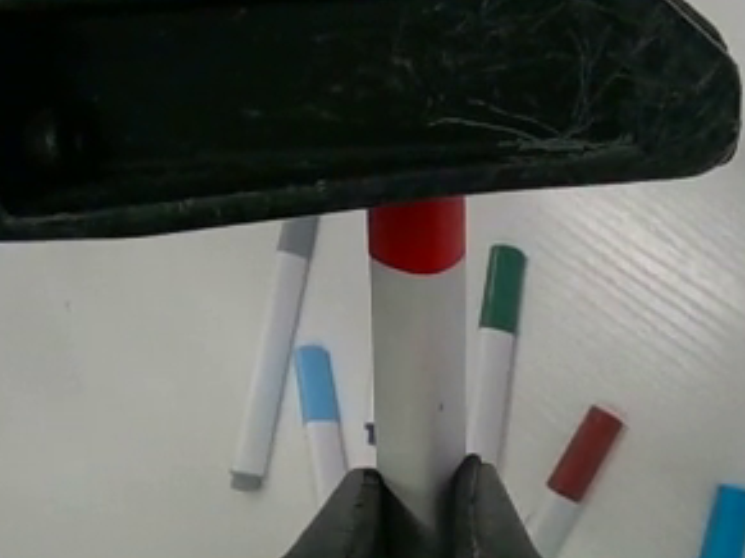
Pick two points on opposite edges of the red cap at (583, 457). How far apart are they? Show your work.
Physical size ~ 2.9 cm
Edge pixels: (563, 494), (608, 414)
Apparent size = sqrt((608 - 563)**2 + (494 - 414)**2) = 92 px
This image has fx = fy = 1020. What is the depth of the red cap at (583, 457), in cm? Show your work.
Distance from the camera = focal length * physical size / apparent size = 1020 * 2.9 / 92 = 32.2 cm
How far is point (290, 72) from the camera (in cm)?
10.7
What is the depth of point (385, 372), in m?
0.13
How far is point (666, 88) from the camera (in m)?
0.11
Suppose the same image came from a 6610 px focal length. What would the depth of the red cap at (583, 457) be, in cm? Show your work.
Distance from the camera = focal length * physical size / apparent size = 6610 * 2.9 / 92 = 208.4 cm
